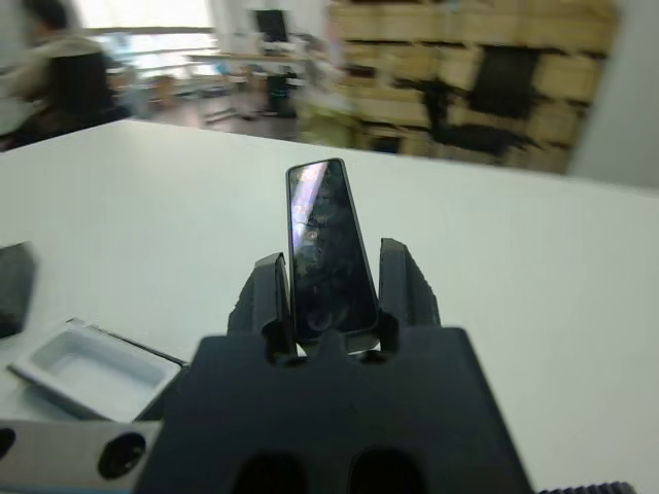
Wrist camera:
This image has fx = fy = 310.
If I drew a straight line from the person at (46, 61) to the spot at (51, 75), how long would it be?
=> 0.06 metres.
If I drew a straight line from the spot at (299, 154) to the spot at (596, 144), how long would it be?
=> 2.13 metres.
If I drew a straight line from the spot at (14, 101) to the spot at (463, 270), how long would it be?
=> 2.05 metres.
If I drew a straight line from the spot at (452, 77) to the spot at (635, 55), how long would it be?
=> 0.97 metres.
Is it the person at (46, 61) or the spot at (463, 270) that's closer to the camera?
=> The spot at (463, 270).
